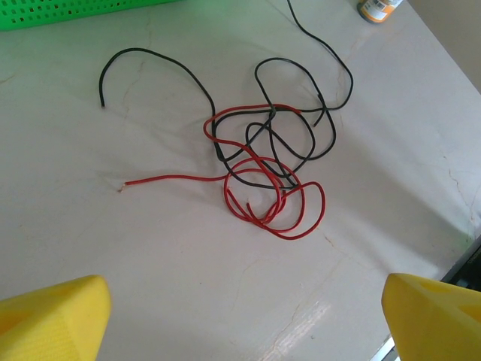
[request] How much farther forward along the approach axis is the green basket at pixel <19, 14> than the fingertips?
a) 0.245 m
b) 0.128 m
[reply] a
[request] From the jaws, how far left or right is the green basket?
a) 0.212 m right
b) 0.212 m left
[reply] b
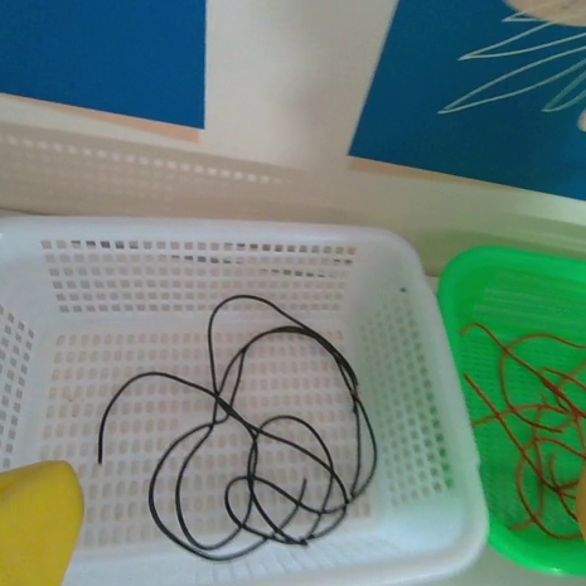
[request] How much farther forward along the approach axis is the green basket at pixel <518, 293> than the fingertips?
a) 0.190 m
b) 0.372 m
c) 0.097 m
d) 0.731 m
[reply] b
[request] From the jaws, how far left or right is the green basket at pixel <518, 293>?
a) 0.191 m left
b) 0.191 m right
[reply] b
